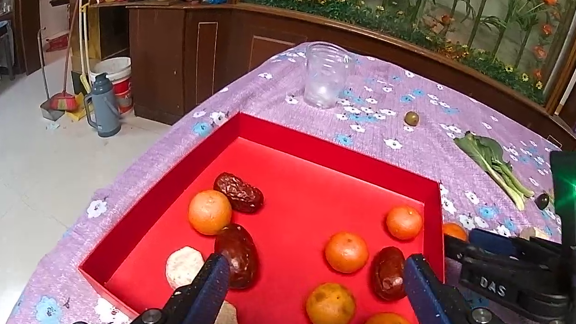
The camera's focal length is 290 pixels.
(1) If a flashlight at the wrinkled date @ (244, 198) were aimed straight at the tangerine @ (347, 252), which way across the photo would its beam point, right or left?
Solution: right
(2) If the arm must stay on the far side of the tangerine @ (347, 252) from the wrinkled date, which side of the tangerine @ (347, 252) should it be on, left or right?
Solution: right
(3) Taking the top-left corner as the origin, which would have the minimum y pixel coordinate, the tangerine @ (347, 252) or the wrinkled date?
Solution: the wrinkled date
